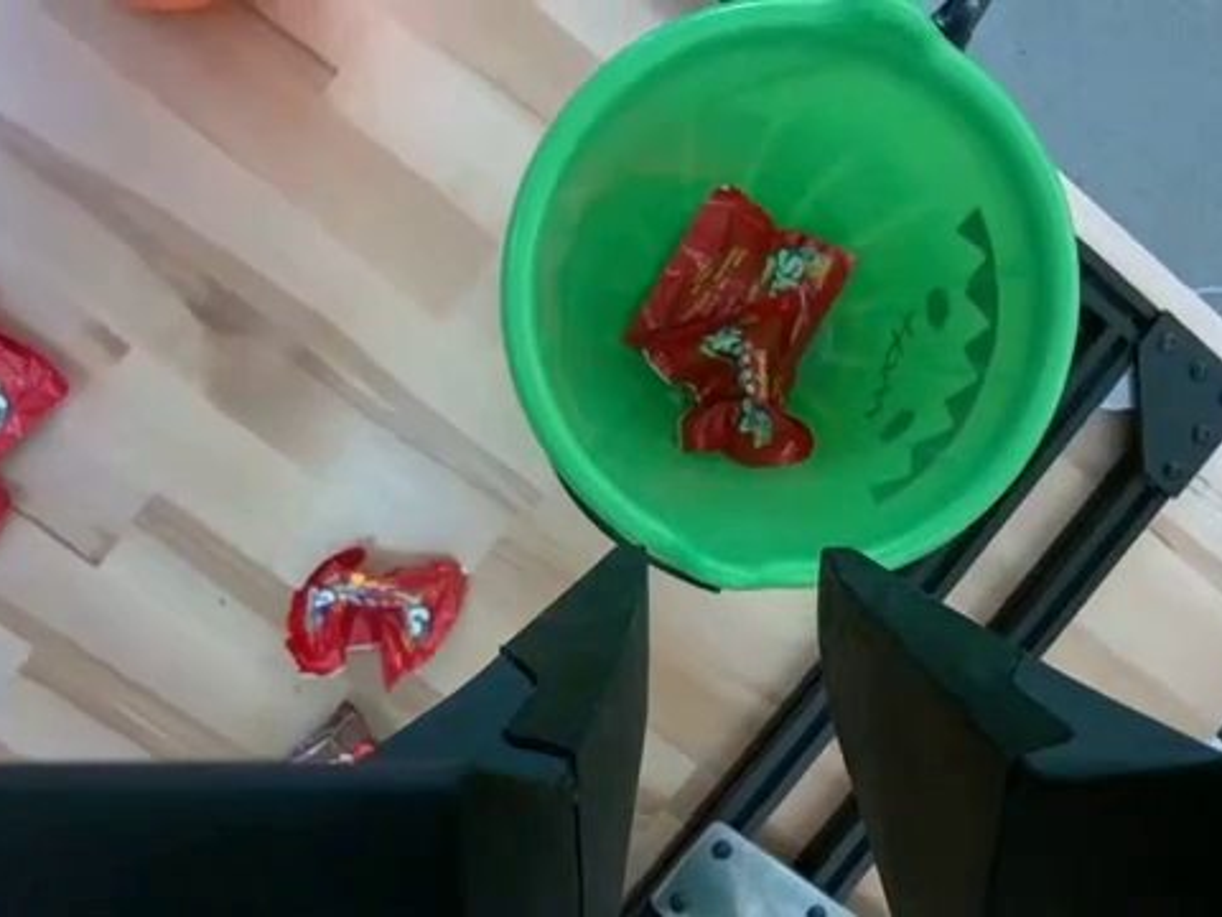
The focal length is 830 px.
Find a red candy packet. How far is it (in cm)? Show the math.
Location: (360, 610)
Endpoints: (291, 609), (448, 627)
Apparent span = √((448 − 291)² + (627 − 609)²) = 158 px
Actual span ≈ 6.4 cm
Depth = focal length × actual span / apparent span = 830 × 6.4 / 158 = 33.6 cm
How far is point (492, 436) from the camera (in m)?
0.365
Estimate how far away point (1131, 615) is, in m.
0.398
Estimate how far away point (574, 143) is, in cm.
22.6
